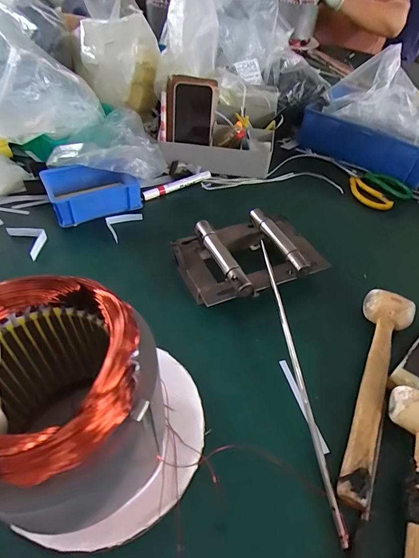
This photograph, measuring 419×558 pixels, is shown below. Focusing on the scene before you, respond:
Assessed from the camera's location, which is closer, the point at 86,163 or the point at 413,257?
the point at 86,163

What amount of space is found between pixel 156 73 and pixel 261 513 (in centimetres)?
77.2

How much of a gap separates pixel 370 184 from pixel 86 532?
2.396 feet

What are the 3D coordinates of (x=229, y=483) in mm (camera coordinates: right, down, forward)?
(19, 192, 334)

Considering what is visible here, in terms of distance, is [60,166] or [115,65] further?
[115,65]

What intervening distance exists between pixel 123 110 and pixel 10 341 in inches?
20.84

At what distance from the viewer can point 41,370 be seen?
322 millimetres

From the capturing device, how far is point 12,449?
0.18m

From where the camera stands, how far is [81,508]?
12.36 inches

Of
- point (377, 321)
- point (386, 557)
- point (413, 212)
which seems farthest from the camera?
point (413, 212)

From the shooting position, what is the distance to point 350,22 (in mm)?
1416

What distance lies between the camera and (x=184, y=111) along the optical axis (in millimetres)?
1165

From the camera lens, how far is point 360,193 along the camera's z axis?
0.69m

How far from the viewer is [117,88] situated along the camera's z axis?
765 mm

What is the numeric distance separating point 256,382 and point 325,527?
15.5 centimetres

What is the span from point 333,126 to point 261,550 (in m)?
0.76

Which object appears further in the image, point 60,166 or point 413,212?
point 413,212

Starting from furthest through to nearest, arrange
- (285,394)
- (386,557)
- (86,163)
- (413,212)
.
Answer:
(413,212), (86,163), (285,394), (386,557)

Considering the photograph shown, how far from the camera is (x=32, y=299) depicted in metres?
0.27

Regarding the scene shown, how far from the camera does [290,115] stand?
82.1cm

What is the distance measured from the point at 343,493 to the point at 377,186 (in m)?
0.59

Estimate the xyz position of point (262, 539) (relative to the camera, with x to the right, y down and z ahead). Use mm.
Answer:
(47, 229, 312)

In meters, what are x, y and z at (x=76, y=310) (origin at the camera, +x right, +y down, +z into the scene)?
(-0.108, 0.025, 0.289)
